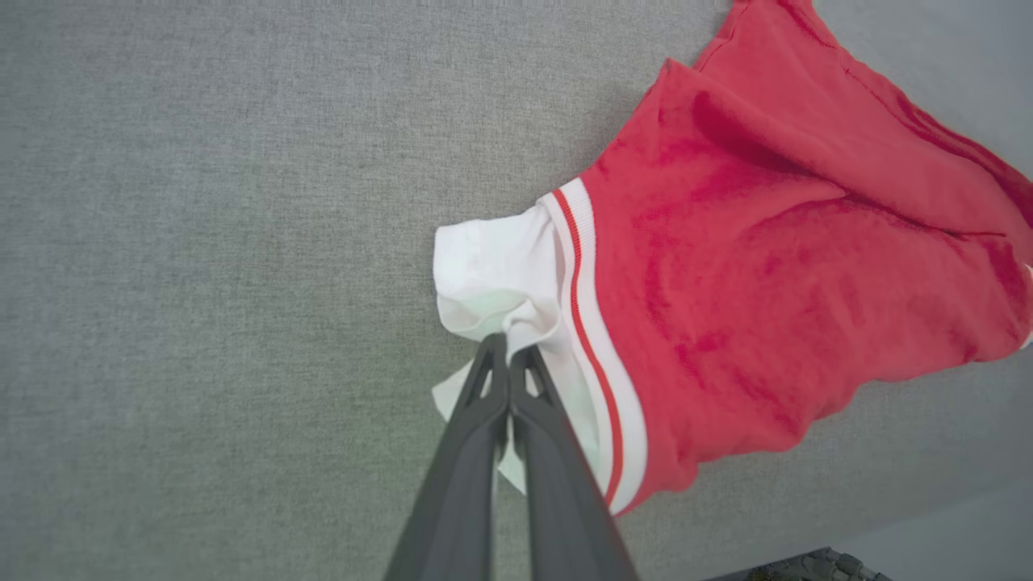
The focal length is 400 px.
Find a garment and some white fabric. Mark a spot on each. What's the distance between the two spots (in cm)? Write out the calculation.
Garment: pixel (794, 232), depth ≈ 19.4 cm
White fabric: pixel (496, 255), depth ≈ 14.3 cm
Offset in the image plane ≈ 14.6 cm
Depth offset = 19.4 − 14.3 = 5.1 cm
Total distance = √(offset in the image plane² + depth offset²) = √(14.6² + 5.1²) = 15.5 cm
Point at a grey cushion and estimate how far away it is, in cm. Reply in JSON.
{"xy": [245, 148], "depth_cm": 15.0}
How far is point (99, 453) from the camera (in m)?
0.122
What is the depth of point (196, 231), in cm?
14.0
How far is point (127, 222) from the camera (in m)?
0.135
